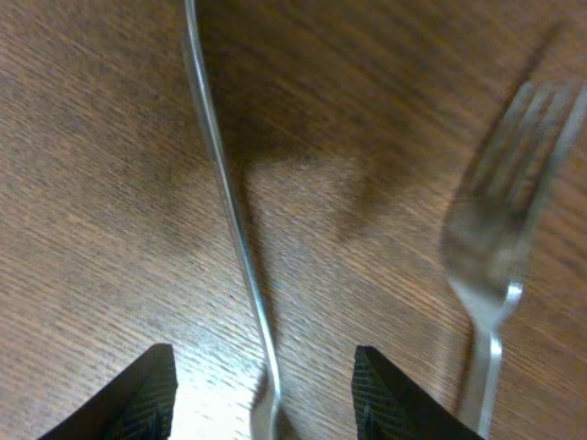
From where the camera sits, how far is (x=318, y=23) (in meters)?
0.11

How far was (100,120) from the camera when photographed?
0.11 metres

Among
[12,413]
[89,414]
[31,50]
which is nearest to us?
[89,414]

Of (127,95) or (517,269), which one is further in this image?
(517,269)

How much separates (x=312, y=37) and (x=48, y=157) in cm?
8.1

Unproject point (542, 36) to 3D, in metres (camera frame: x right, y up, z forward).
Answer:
(0.071, 0.053, 0.118)

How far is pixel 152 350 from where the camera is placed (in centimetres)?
8.5

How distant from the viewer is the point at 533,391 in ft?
0.50

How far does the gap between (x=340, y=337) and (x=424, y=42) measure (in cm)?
9.4

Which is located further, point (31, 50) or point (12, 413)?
point (12, 413)

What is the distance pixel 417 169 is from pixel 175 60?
7.7 centimetres

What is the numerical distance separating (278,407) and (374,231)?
70 millimetres

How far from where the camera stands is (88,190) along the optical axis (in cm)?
11.0

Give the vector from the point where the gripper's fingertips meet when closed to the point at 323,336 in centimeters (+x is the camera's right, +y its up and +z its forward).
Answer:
(1.8, -0.4, 3.9)

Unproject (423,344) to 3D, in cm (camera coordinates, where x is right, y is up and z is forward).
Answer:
(4.4, -4.3, 14.0)

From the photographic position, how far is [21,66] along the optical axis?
3.92 inches

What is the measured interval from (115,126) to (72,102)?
1.3cm

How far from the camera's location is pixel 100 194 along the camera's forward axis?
111 millimetres

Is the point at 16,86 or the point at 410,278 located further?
the point at 410,278

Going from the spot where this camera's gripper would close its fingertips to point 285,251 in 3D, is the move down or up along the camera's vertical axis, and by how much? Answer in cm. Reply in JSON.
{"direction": "up", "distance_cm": 2.5}

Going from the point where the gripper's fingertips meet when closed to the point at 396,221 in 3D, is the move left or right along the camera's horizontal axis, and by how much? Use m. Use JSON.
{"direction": "right", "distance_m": 0.040}

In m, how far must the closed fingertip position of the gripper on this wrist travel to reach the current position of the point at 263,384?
0.05

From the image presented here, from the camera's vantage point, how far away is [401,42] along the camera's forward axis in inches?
4.45

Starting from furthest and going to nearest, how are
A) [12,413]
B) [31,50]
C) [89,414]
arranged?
[12,413], [31,50], [89,414]

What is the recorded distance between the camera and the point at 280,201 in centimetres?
12.0

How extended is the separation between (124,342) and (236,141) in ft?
0.24

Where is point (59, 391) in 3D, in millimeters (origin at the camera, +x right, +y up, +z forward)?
(-78, -58, 126)
